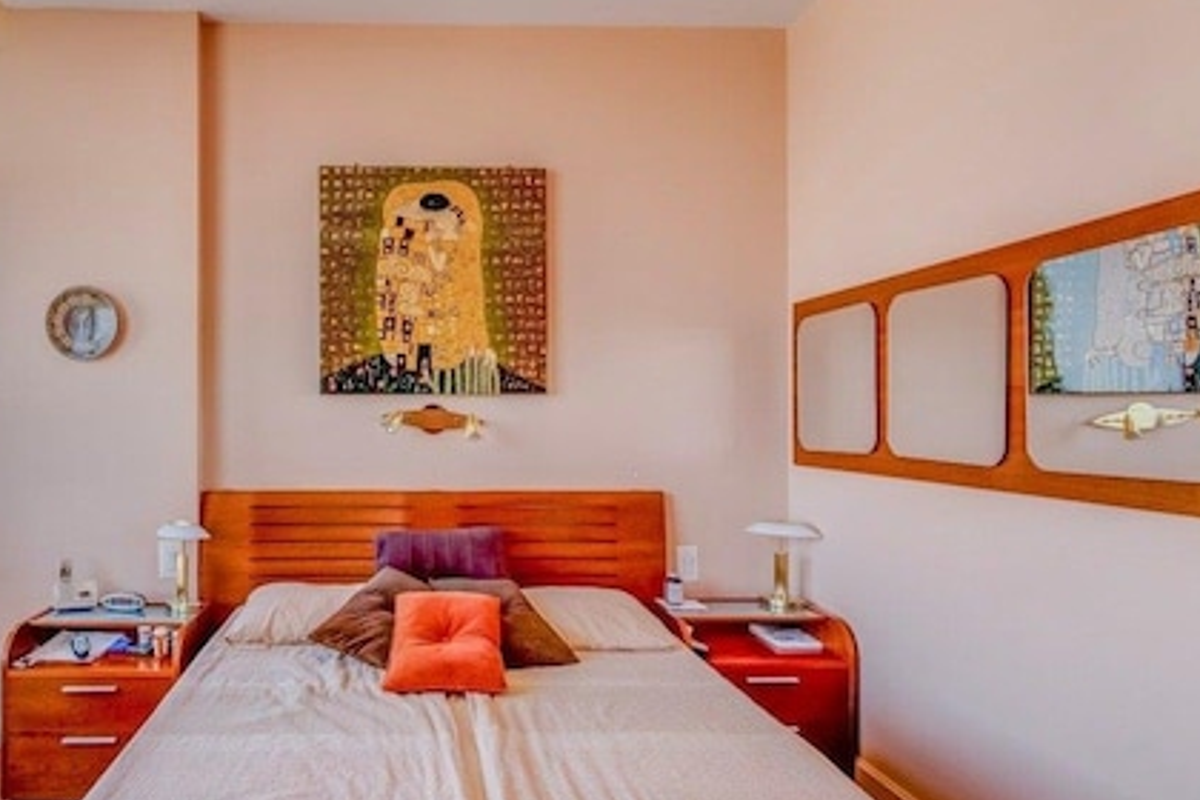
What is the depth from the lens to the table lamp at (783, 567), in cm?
324.8
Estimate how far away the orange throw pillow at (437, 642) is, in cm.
250.0
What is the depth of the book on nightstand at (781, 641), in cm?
309.4
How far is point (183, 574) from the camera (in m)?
3.166
